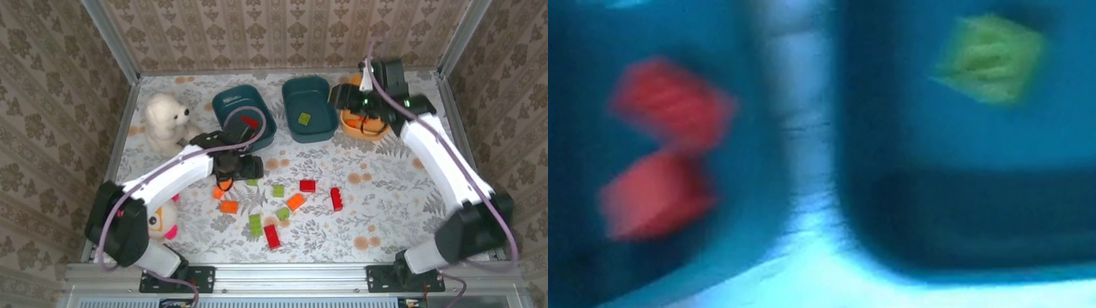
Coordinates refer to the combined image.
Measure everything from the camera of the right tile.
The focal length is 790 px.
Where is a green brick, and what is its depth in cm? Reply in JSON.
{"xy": [988, 56], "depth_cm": 35.7}
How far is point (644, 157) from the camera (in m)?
0.471
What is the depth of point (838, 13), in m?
0.372
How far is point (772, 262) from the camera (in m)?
0.411
